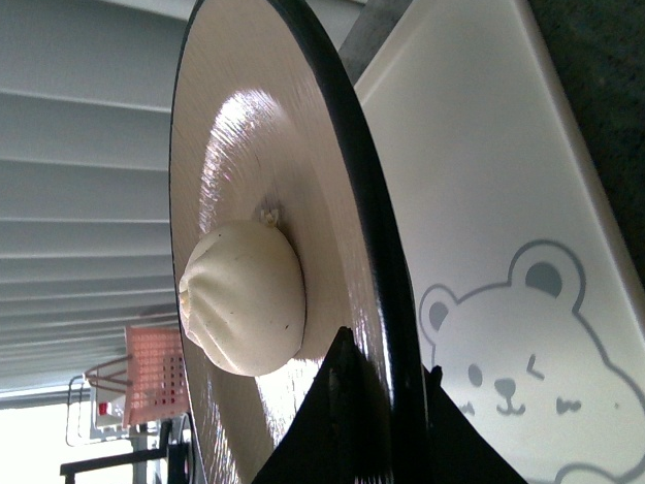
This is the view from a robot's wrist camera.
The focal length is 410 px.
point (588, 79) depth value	15.1 centimeters
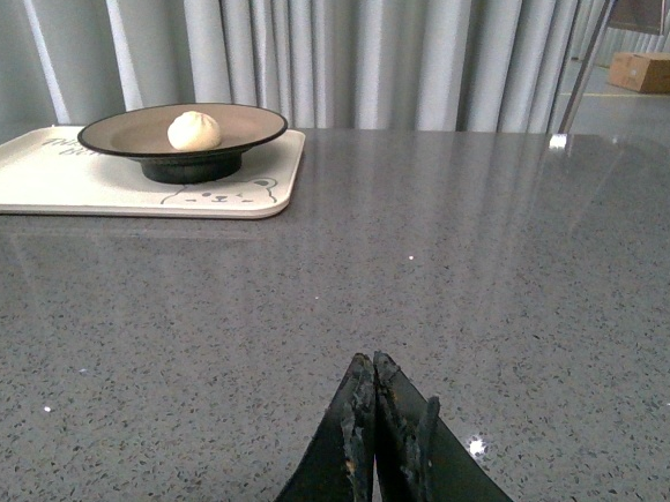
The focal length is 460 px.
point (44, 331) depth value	27.6 centimeters
